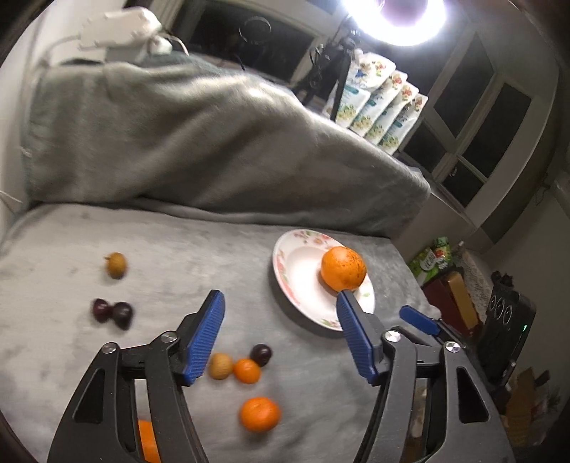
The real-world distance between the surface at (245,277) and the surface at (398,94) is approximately 59.8 cm.
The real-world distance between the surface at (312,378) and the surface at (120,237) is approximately 29.6 cm.
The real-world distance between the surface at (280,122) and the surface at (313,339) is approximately 28.5 cm.
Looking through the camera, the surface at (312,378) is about 21.6 cm away.
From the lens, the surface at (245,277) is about 28.2 cm away.
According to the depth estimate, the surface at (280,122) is 26.1 cm from the camera.
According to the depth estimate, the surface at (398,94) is 44.3 cm from the camera.
